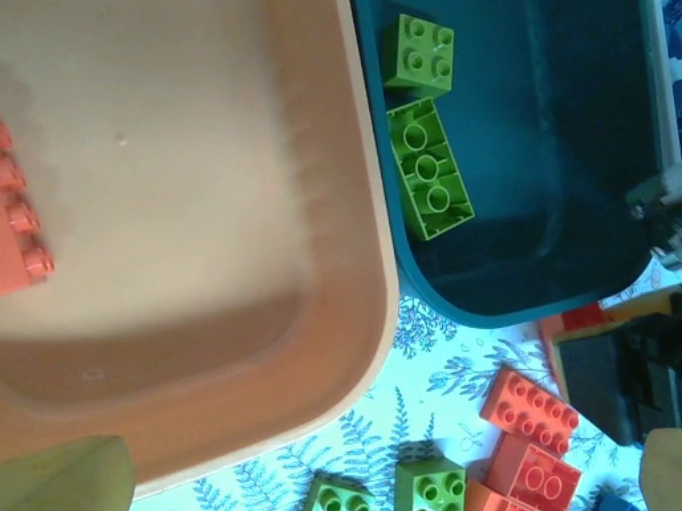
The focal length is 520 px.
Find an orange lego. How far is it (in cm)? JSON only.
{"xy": [527, 474], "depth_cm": 28.7}
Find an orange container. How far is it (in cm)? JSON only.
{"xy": [177, 89], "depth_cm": 22.0}
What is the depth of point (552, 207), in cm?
31.4
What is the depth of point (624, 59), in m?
0.272
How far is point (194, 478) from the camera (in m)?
0.165
